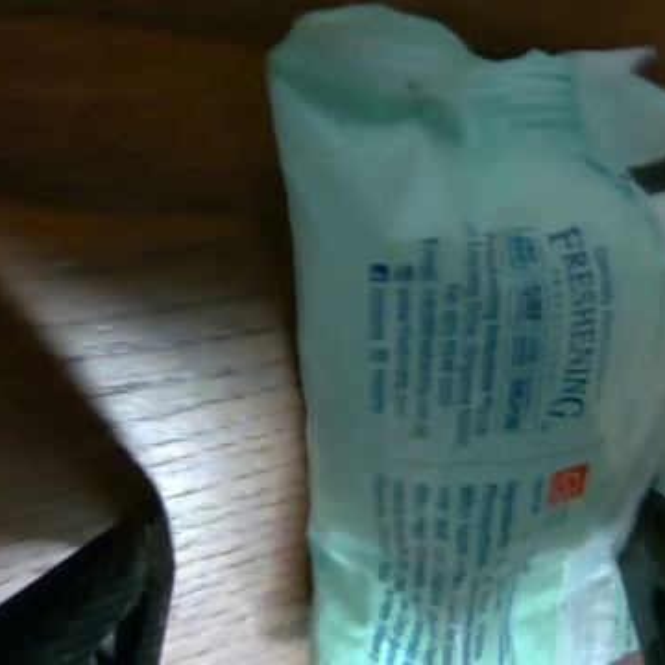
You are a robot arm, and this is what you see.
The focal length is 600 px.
In this image, the teal packet at pixel 545,303 sits on the gripper's right.
From the hand camera's perspective, the teal packet at pixel 545,303 is offset from the gripper centerline by 4 centimetres up.
